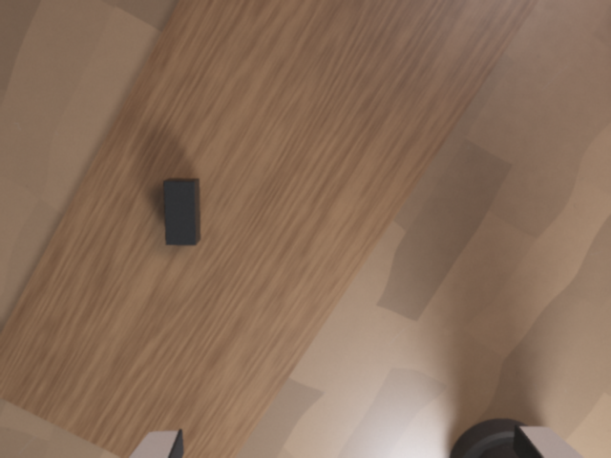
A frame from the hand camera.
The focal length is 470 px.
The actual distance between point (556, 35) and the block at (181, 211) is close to 315 millimeters.
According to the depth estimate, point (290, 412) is 420 millimeters from the camera.
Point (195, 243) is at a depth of 361 millimeters.
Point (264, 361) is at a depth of 406 millimeters.
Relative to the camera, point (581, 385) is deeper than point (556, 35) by 61 millimeters.
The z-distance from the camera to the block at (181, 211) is 355 millimeters.
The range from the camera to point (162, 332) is 398 millimeters.
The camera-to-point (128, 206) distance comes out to 375 millimeters.
